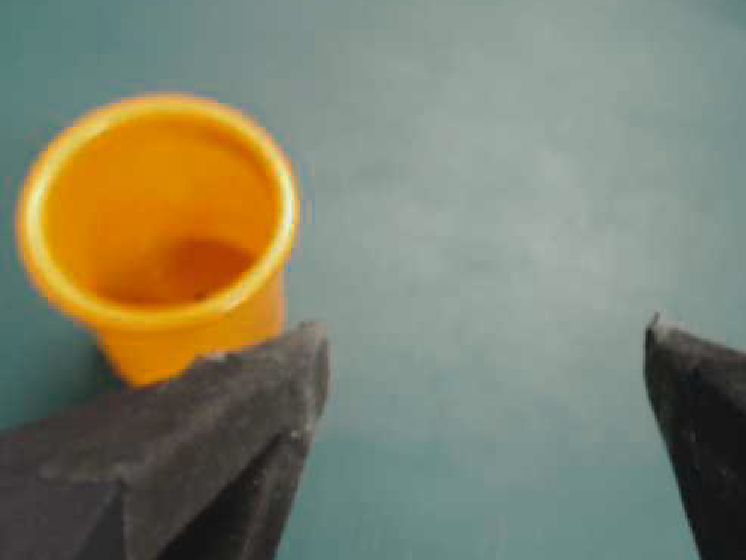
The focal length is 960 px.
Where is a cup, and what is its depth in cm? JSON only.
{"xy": [158, 215], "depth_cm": 26.2}
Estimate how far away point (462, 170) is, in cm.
31.0
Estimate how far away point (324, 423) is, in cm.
26.8
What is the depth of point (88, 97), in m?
0.308
